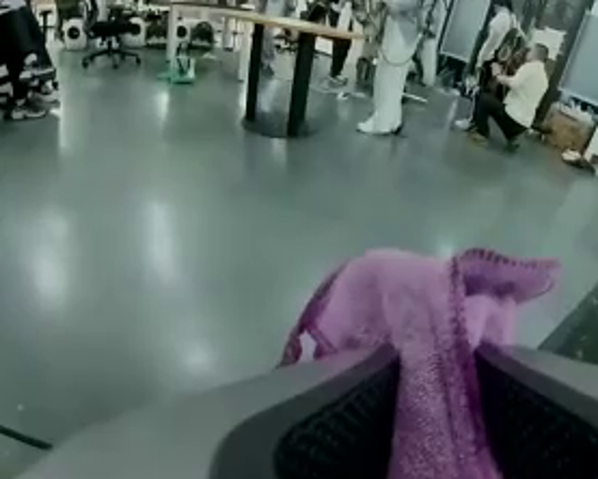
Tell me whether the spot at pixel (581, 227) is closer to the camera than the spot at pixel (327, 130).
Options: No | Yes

Yes

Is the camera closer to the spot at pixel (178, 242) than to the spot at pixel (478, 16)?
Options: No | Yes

Yes

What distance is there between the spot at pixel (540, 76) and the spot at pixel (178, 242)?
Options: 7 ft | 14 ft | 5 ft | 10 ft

10 ft

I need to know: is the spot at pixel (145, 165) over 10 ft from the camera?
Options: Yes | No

No

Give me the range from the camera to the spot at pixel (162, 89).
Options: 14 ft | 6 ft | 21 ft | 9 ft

9 ft

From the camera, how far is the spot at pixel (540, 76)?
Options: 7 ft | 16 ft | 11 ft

7 ft

